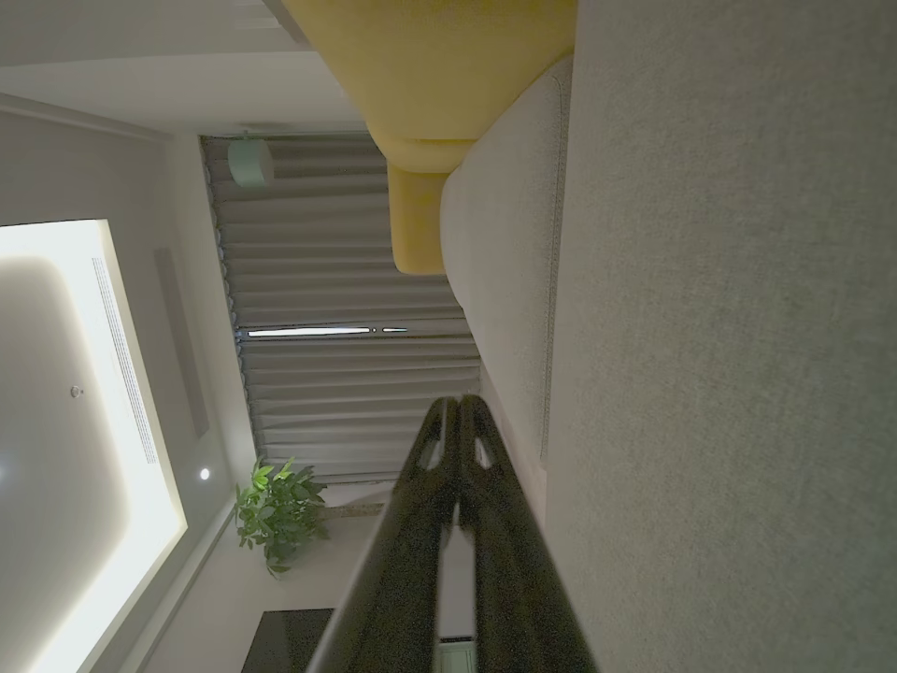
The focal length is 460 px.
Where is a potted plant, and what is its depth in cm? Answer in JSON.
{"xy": [277, 510], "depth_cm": 325.4}
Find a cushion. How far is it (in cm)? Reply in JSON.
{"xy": [790, 327], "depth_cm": 13.9}
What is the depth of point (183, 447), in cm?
342.7
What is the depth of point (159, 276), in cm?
315.7
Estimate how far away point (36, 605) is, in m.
2.196
